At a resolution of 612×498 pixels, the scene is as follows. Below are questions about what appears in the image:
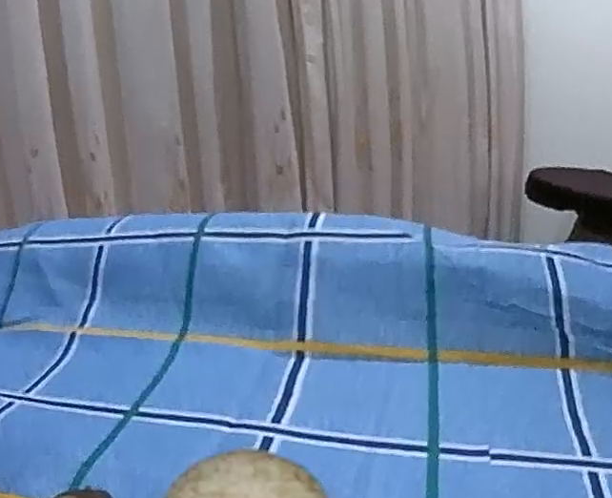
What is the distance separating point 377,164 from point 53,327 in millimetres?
1510

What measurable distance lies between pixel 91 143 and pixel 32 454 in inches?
39.94

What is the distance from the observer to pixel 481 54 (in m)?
2.120

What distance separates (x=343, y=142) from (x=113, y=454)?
148.2 centimetres

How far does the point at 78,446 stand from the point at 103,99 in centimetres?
107.3

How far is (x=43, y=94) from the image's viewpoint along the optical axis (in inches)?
39.84

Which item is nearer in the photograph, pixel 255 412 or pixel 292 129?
pixel 255 412

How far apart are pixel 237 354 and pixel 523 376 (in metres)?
0.165

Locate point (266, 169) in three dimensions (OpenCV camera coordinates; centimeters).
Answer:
(-9.4, -19.9, 144.2)

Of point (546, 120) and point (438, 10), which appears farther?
point (546, 120)

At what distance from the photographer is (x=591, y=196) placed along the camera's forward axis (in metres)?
1.794

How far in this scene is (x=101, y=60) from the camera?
3.834 feet

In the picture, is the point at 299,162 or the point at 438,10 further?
the point at 438,10

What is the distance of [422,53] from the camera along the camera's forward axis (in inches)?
76.81

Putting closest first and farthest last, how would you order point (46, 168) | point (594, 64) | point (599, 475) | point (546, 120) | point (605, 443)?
point (599, 475), point (605, 443), point (46, 168), point (594, 64), point (546, 120)

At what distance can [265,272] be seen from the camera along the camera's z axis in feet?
1.212

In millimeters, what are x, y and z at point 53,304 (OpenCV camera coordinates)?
(-182, 35, 396)

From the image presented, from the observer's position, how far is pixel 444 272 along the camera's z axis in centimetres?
33.8

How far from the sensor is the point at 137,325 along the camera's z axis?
37.2 centimetres

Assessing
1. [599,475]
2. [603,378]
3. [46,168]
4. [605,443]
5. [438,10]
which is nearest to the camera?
[599,475]

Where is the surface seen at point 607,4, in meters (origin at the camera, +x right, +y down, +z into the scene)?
(1.254, -1.093, 2.067)

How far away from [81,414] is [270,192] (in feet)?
3.910

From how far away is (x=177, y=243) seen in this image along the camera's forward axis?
15.59 inches
